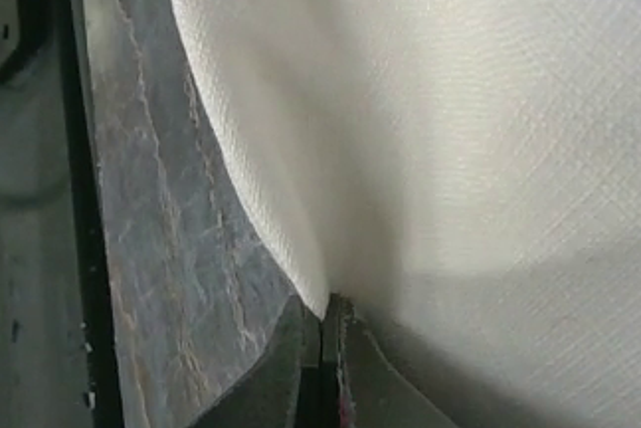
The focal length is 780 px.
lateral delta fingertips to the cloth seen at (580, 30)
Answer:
Right by 3.8 cm
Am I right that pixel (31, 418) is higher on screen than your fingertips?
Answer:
No
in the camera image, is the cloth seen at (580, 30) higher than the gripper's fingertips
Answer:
Yes
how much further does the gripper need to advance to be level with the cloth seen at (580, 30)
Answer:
Around 1.3 cm
